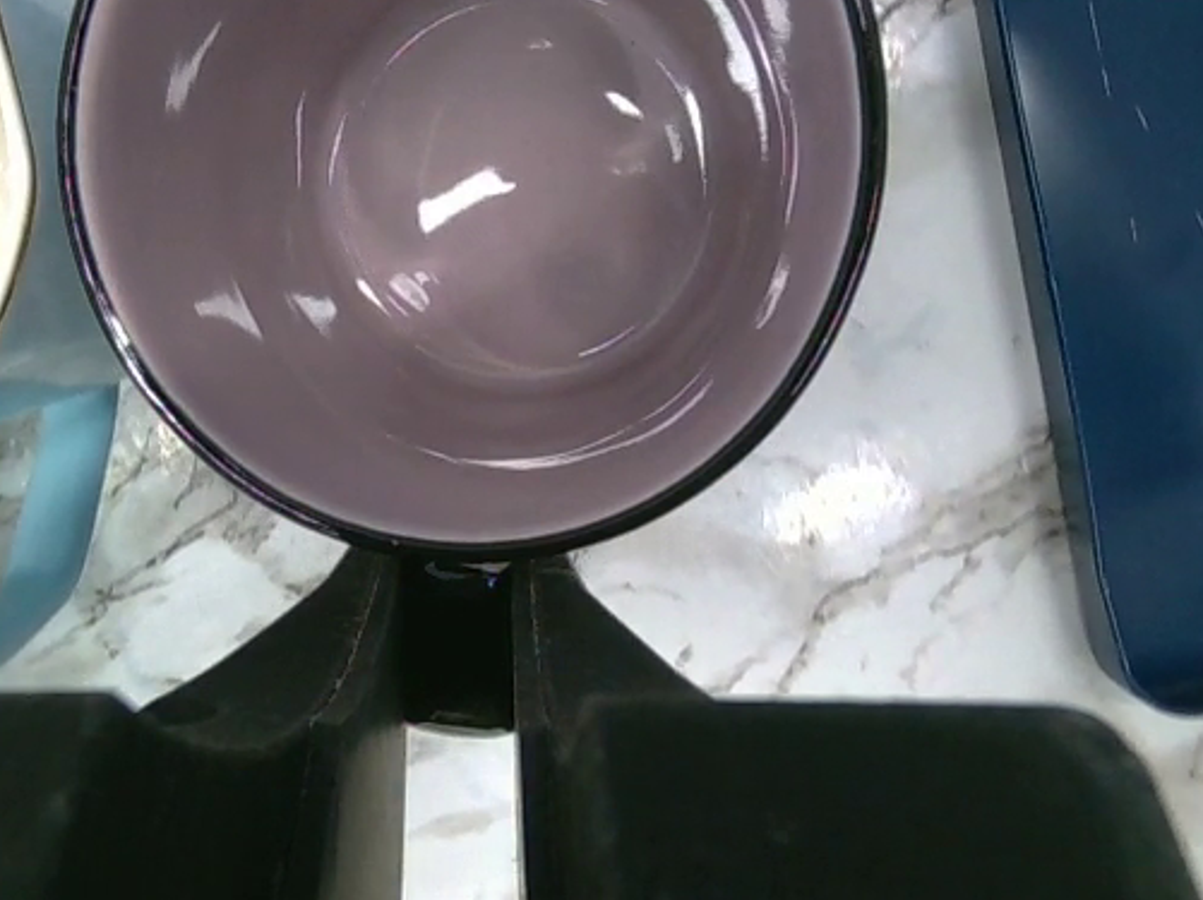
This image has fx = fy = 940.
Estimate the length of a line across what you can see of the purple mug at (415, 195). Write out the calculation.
Actual size ≈ 8.9 cm
Edge pixels: (68, 195), (880, 195)
Size in the image = 880 - 68 = 812 px
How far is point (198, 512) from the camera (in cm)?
22.7
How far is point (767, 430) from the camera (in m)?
0.103
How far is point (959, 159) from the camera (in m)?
0.208
